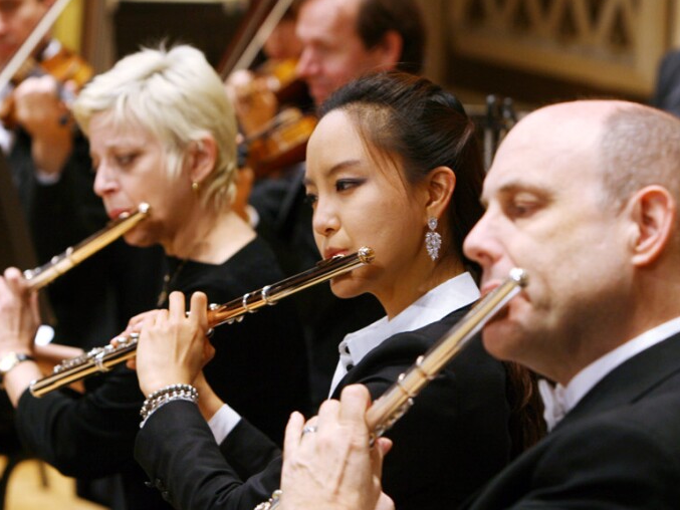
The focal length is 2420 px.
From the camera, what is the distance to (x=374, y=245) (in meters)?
3.39

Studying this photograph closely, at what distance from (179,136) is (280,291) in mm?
1019

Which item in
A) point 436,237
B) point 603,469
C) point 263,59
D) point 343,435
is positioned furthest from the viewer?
point 263,59

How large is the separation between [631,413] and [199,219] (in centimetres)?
229

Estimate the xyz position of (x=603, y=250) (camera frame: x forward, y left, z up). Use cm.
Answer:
(243, -26, 0)

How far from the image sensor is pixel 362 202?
135 inches

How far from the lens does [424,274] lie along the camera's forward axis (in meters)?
3.45

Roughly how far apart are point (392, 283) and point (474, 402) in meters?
0.40

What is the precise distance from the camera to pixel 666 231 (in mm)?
2411

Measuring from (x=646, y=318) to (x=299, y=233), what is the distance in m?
3.27

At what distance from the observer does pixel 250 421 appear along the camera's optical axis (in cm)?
409

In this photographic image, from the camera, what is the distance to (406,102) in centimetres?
350

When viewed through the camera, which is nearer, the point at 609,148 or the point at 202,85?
the point at 609,148

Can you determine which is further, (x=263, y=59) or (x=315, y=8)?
(x=263, y=59)

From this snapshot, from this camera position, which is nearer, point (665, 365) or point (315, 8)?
point (665, 365)

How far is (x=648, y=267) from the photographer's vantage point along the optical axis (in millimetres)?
2430

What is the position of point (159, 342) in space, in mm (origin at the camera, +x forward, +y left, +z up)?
(3498, 261, -127)

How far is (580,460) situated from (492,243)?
0.39 meters

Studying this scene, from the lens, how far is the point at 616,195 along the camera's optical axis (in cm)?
244

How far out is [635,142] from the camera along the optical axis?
249 centimetres

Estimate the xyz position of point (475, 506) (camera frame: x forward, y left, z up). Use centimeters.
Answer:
(243, -14, -25)

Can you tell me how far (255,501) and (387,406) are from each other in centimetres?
49

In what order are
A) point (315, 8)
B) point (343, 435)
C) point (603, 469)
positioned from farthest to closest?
point (315, 8) > point (343, 435) > point (603, 469)
